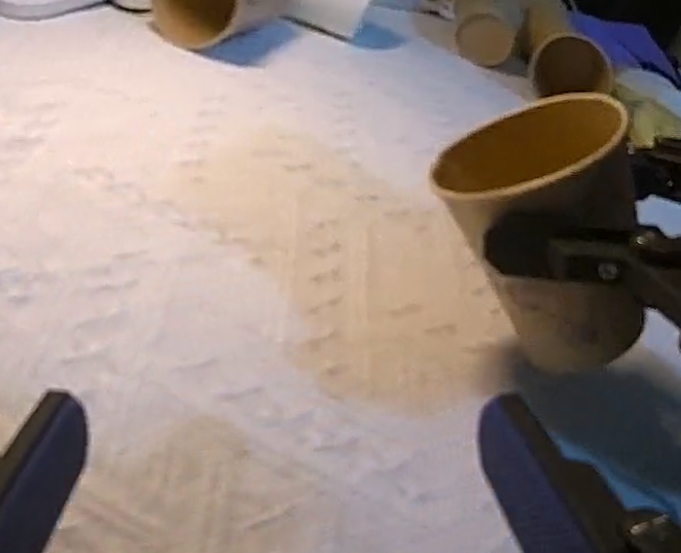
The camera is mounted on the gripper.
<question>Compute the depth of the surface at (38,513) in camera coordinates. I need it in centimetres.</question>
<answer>It's roughly 8.4 centimetres from the lens.</answer>
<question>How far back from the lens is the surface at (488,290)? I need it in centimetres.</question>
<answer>The depth is 26.9 centimetres.</answer>
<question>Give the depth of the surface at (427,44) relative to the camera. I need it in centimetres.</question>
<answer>Estimated at 50.4 centimetres.</answer>
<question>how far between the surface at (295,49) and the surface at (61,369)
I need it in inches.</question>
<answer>They're about 12.2 inches apart.</answer>
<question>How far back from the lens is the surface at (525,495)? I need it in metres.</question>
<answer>It's roughly 0.097 metres from the lens.</answer>
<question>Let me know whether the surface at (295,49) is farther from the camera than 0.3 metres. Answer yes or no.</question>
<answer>yes</answer>
